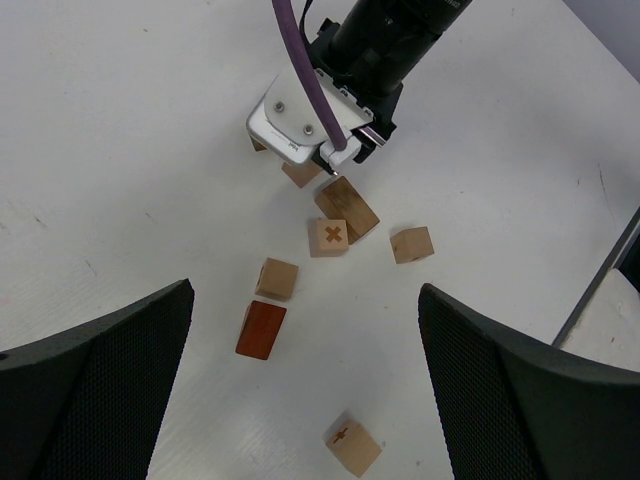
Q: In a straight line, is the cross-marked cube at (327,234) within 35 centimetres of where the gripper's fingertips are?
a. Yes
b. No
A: a.
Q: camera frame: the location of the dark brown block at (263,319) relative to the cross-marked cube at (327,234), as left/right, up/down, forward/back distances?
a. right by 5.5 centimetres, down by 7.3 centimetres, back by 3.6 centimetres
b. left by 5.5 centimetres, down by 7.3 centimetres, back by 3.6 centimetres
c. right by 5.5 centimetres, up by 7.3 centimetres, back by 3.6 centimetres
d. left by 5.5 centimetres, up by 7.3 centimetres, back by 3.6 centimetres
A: b.
